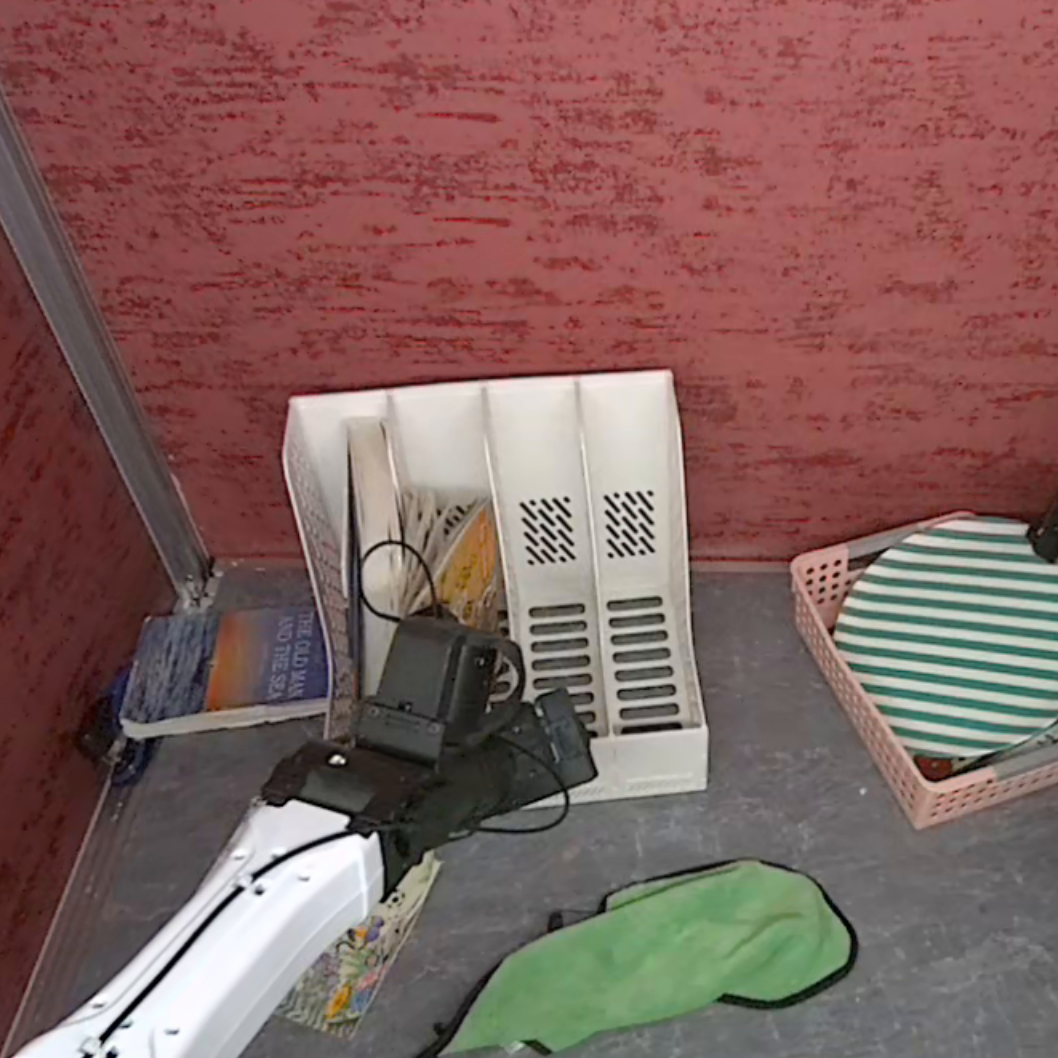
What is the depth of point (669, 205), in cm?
95.1
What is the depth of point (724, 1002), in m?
0.919
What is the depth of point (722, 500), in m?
1.212
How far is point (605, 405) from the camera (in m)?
1.027
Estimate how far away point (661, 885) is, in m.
0.982
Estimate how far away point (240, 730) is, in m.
1.091
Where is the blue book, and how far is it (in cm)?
(173, 653), 113.4 cm
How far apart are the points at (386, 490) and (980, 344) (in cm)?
54.5
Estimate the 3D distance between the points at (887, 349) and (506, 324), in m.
0.346
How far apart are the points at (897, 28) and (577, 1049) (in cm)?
80.0
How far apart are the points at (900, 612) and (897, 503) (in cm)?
13.9
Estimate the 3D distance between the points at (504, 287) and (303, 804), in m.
0.592
